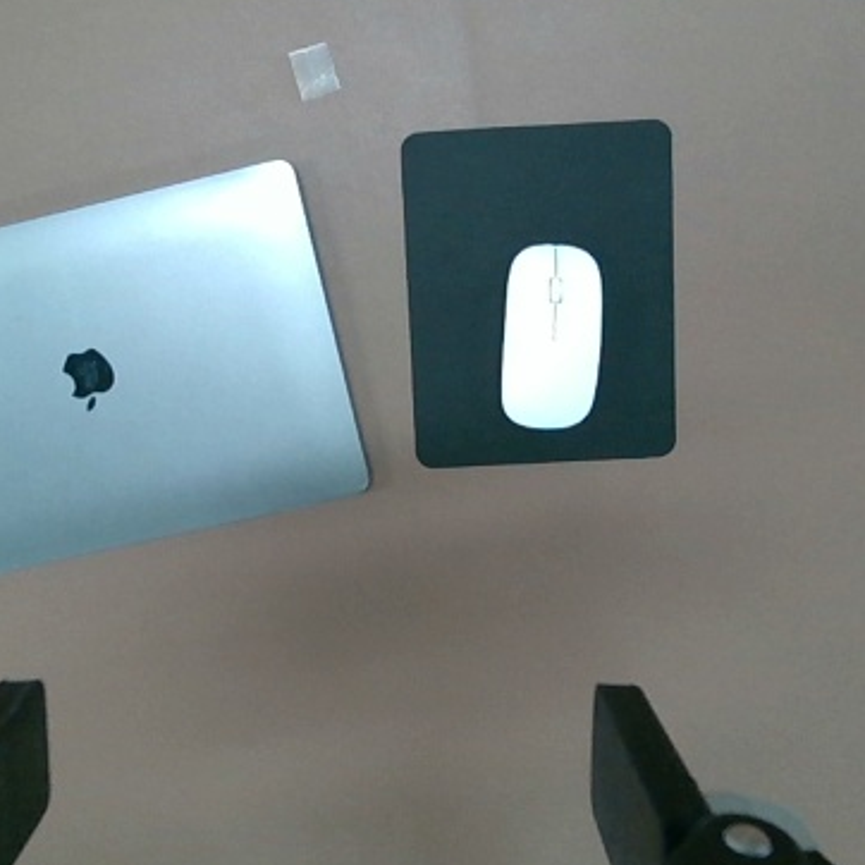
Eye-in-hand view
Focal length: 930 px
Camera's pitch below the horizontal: 77°
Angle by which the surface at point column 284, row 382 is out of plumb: 89°
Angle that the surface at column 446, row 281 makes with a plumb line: 90°
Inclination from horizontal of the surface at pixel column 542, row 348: 1°
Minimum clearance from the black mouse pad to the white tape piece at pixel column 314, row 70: 5.0 centimetres
